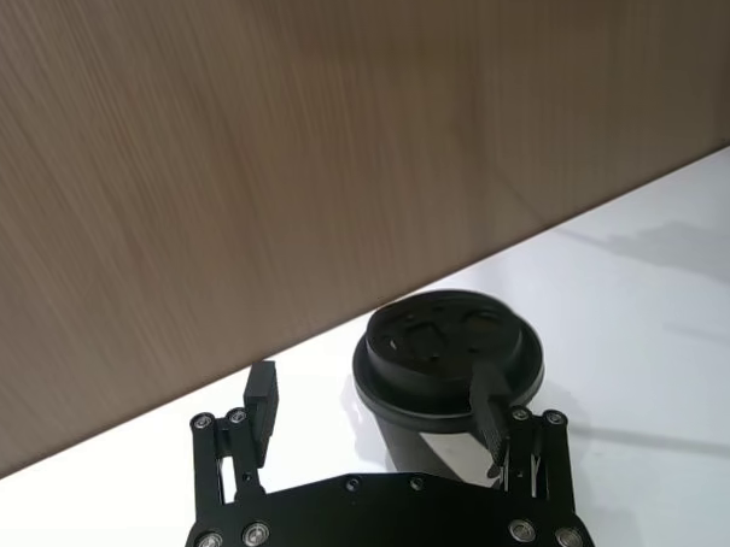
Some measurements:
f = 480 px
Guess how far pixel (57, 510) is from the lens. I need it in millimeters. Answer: 324mm
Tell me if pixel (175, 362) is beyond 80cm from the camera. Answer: no
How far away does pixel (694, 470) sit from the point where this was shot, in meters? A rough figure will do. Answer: 0.26m
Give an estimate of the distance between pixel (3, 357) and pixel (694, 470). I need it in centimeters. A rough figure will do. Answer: 43cm
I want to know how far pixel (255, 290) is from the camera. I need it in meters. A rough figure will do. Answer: 0.37m
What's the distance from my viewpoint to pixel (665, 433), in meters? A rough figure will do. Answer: 0.28m
